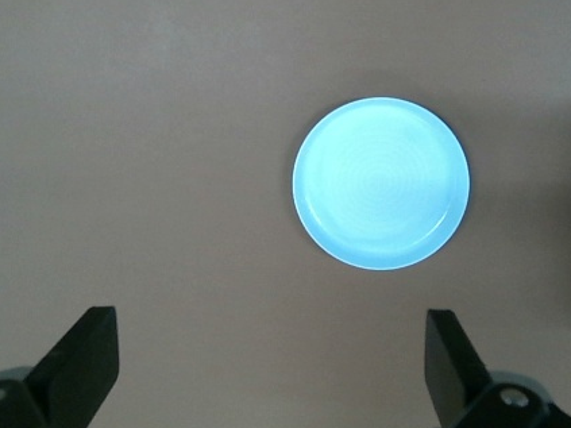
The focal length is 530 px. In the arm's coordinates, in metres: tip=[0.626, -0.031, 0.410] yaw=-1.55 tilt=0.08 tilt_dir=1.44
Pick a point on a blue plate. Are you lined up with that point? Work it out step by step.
Blue plate: at (382, 181)
Going straight down, the gripper lands at: (325, 168)
Gap right in the picture ≈ 0.062 m
Gap up in the picture ≈ -0.014 m
Picture right, in the arm's axes = (cos(yaw), sin(yaw)) = (cos(-1.55), sin(-1.55)) = (0.021, -1.000)
Picture up, in the arm's axes = (-sin(yaw), cos(yaw)) = (1.000, 0.021)
Move = gap right × picture right + gap up × picture up = 0.062 × (0.021, -1.000) + (-0.014) × (1.000, 0.021) = (-0.013, -0.062) m
Goal = tip + move = (0.626, -0.031) + (-0.013, -0.062) = (0.613, -0.093) m
Distance to move = √((-0.013)² + (-0.062)²) = 0.063 m
Lined up (within 0.02 m)? 0.063 ≥ 0.02, so no
